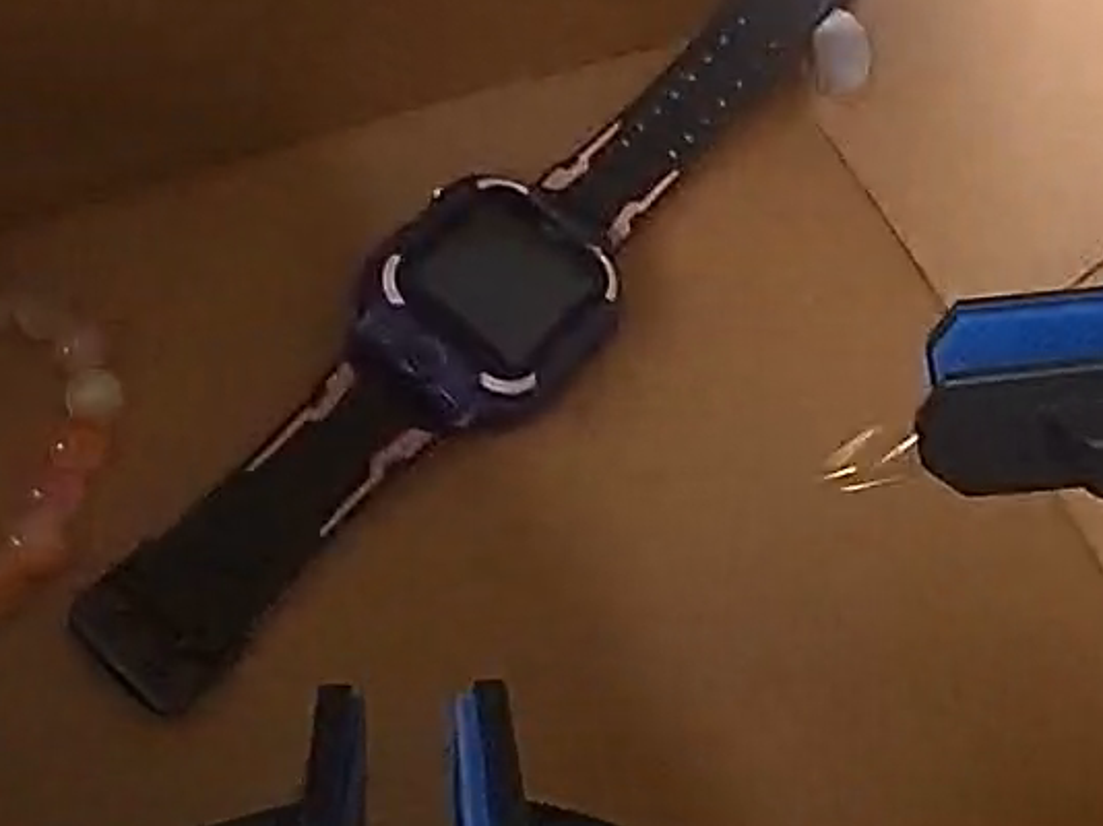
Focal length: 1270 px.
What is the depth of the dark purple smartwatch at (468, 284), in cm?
23.1
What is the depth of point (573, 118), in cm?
27.1
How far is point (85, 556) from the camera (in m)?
0.198
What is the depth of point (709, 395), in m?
0.250
